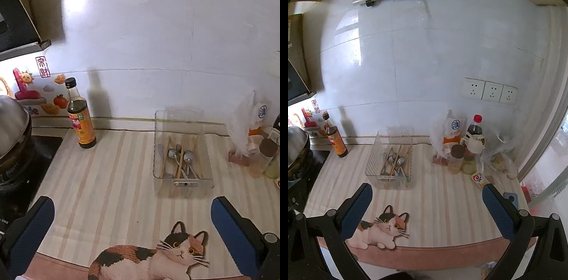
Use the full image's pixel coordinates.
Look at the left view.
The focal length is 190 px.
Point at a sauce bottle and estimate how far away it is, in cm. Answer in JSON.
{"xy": [80, 120], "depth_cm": 50.7}
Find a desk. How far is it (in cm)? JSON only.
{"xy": [105, 180], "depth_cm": 50.1}
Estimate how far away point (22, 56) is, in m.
0.479
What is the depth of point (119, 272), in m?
0.329
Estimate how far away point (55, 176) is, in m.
0.515
